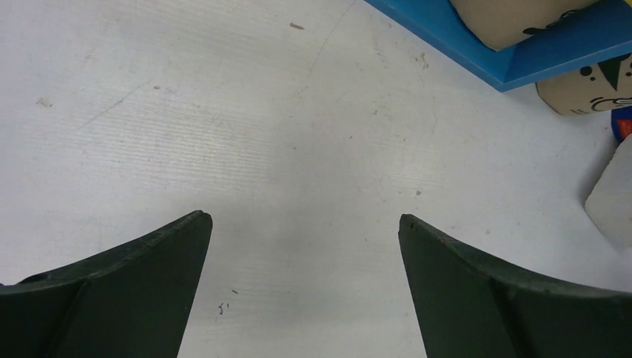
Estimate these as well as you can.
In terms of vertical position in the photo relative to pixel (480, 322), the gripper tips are further up.
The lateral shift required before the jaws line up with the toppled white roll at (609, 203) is 31.8 cm right.
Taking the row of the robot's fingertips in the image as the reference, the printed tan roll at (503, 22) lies above it.
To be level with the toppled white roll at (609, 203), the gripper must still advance 12.1 cm.
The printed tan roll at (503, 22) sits 26.8 cm from the gripper's fingertips.
